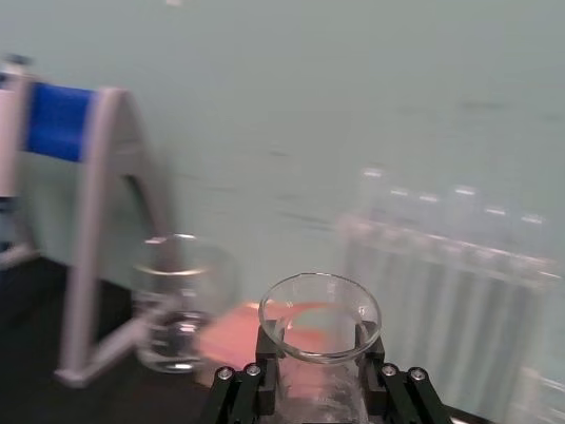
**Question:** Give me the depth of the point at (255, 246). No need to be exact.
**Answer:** 46 cm

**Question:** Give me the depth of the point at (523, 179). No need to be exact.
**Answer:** 32 cm

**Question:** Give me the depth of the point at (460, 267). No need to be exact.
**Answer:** 35 cm

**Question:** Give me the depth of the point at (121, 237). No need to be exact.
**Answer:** 56 cm

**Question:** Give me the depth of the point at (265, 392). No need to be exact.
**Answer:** 14 cm

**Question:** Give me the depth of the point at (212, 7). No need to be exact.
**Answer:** 40 cm

